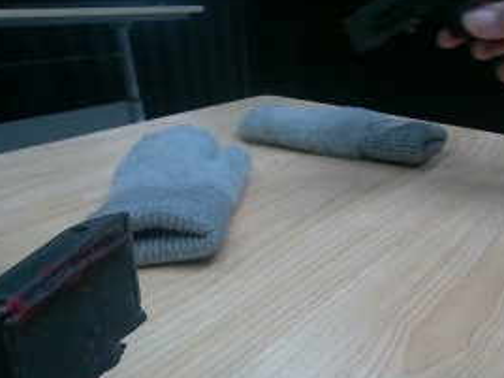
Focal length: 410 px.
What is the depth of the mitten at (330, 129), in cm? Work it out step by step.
Physical span: about 21.1 cm
Endpoints: (242, 119), (444, 144)
Apparent span = sqrt((444 - 242)^2 + (144 - 119)^2) = 204 px
Depth = focal length * physical span / apparent span = 410 * 21.1 / 204 = 42.4 cm
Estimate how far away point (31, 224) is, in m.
0.29
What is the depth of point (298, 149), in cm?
42.7
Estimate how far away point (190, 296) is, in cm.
21.6
